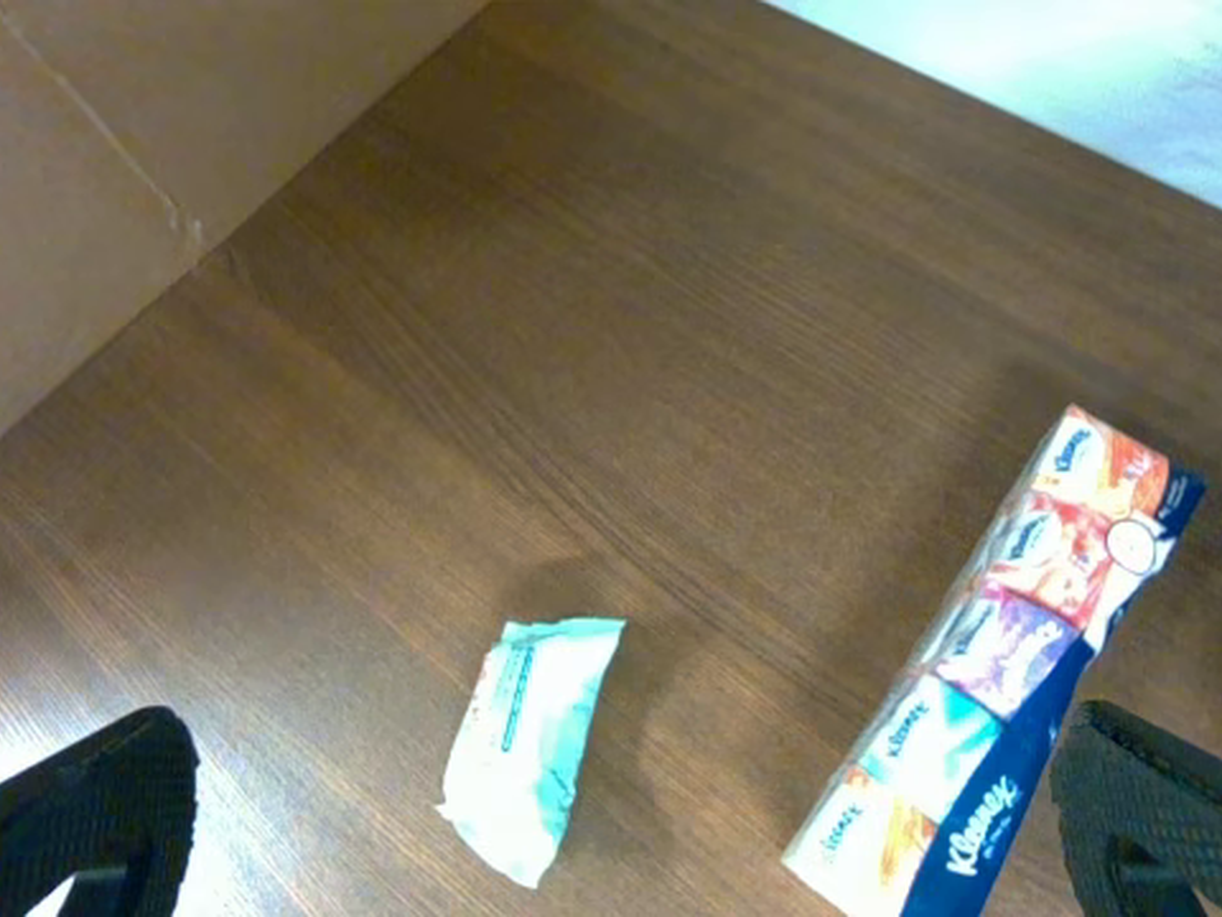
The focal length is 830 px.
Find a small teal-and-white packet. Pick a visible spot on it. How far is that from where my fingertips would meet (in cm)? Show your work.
Where the fingertips would meet: pixel (648, 753), depth ≈ 9.5 cm
Small teal-and-white packet: pixel (533, 742), depth ≈ 38.8 cm
Ahead = object depth − fingertip depth = 38.8 − 9.5 = 29.3 cm
Right of the fingertips ≈ -5.7 cm
Down from the fingertips ≈ 9.9 cm
Straight-line distance = √(ahead² + right² + down²) = √(29.3² + (-5.7)² + 9.9²) = 31.4 cm
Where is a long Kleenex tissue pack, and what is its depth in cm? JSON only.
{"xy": [999, 676], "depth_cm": 36.7}
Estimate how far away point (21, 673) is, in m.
0.467
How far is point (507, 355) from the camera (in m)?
0.527
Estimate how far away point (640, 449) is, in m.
0.493
